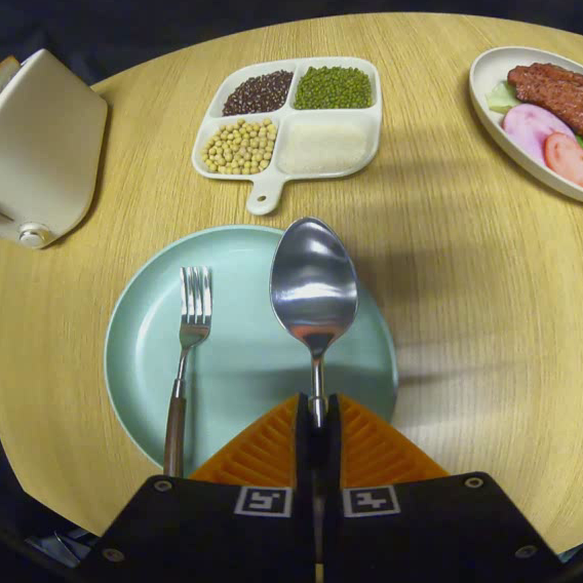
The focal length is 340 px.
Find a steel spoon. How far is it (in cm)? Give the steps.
Position in the image: (313, 272)
Endpoints: (281, 322), (351, 322)
Size in the image = 351 − 281 = 70 px
Physical size ≈ 3.3 cm
Depth = focal length × physical size / size in the image = 340 × 3.3 / 70 = 16.0 cm
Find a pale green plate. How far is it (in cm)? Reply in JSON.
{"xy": [249, 364], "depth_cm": 21.5}
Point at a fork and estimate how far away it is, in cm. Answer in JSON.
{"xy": [194, 275], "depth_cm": 23.5}
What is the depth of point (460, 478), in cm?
6.5
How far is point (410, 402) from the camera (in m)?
0.193
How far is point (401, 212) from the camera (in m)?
0.233
